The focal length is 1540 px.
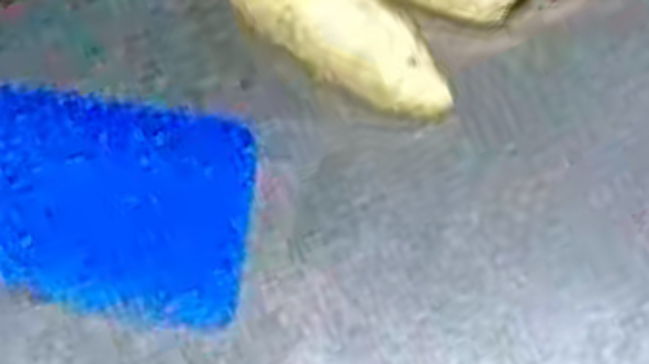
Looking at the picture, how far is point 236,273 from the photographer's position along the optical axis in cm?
54.9

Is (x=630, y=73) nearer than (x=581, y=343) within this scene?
No

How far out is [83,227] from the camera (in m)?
0.564

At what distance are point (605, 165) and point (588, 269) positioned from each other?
0.043m

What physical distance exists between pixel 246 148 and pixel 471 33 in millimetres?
99

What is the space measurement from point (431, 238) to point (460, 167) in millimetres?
31

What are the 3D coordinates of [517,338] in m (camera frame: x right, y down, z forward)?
(0.066, 0.054, 0.527)

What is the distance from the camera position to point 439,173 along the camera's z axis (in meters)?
0.565

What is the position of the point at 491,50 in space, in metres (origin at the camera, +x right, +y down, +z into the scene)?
(0.064, -0.051, 0.591)

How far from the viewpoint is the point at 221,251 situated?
555 mm

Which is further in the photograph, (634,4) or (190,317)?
(634,4)

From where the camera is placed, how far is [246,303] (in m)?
0.542

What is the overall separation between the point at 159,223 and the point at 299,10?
3.81 inches

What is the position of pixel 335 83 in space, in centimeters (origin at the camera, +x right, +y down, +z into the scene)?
(0.4, -3.7, 57.8)

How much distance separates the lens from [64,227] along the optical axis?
56.5 centimetres

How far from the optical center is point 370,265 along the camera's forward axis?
54.8cm

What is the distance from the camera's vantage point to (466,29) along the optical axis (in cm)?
59.5

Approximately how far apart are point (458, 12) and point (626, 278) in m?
0.126

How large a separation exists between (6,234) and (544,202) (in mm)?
197

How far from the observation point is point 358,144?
575mm
